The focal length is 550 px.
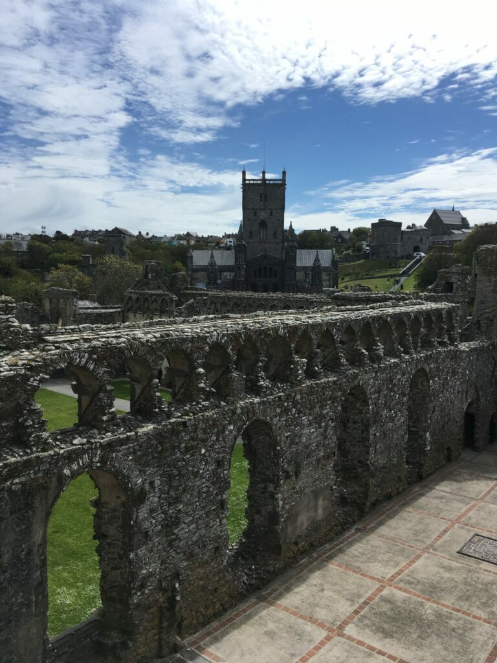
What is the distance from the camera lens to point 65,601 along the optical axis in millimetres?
11945

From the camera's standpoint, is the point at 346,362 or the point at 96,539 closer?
the point at 96,539

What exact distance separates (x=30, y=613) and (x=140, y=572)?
2001 millimetres

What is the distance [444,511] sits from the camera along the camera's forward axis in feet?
53.9

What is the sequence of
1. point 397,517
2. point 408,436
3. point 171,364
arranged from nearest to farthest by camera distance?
point 171,364, point 397,517, point 408,436

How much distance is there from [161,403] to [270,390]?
10.3ft

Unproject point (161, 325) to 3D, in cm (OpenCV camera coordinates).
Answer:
(-204, -14, 1291)

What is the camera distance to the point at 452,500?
678 inches

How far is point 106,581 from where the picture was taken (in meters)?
9.77

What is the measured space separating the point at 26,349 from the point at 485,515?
45.4ft

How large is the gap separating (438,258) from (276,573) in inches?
2158

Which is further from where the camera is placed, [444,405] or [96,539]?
[444,405]

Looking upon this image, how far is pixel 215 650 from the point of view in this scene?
10.4 meters

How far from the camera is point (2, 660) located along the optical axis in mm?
7855

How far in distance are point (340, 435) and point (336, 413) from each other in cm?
223

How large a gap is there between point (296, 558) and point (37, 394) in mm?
20867

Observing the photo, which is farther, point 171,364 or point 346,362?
point 346,362

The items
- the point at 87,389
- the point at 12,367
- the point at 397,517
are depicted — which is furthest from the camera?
the point at 397,517

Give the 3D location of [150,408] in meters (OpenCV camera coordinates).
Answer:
(-1.77, 1.38, 9.95)

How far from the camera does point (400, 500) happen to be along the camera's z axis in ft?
56.3

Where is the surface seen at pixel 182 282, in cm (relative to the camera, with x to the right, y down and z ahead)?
(-564, -416, 4694)

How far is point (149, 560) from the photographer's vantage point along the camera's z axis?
32.2ft

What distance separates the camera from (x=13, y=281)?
62.9 meters
